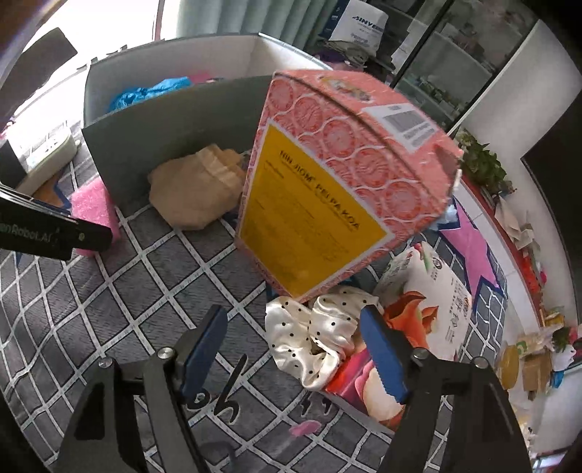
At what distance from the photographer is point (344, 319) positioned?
135 mm

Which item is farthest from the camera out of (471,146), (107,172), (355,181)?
(471,146)

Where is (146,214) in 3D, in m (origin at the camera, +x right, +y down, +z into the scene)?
(-0.135, -0.031, 0.171)

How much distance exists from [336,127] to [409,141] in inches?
1.05

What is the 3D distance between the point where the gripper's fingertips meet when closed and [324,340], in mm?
30

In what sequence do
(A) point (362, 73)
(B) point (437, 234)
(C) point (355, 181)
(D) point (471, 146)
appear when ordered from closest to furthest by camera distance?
(C) point (355, 181) < (A) point (362, 73) < (B) point (437, 234) < (D) point (471, 146)

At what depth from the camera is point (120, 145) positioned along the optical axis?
0.116 meters

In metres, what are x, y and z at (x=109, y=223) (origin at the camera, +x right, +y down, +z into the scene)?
(-0.150, -0.020, 0.136)

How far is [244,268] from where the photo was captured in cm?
18.2

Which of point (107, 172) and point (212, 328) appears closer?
point (212, 328)

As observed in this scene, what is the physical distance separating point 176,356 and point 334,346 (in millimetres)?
99

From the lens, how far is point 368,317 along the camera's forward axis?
98 millimetres

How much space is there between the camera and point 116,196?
5.94 inches

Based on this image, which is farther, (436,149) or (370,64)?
(370,64)

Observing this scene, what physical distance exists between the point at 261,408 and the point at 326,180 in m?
0.162

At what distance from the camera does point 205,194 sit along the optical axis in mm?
163

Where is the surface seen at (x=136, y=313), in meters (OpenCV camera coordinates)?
(-0.123, 0.050, 0.137)

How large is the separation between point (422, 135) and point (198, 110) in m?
0.162

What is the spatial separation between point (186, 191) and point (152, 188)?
35 mm

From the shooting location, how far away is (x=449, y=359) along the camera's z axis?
129mm

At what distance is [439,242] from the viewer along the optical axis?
0.909ft

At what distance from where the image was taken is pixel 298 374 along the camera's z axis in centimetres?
13.7

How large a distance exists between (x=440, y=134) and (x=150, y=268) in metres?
0.218

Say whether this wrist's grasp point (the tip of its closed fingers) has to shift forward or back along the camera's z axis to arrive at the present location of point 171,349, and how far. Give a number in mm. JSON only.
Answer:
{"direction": "back", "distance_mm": 61}

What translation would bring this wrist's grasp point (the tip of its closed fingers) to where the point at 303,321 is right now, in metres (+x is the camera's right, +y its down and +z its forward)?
(0.005, 0.013, 0.015)

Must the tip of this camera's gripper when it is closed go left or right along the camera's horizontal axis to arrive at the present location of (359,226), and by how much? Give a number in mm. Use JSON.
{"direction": "right", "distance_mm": 24}

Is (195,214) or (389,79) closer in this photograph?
(195,214)
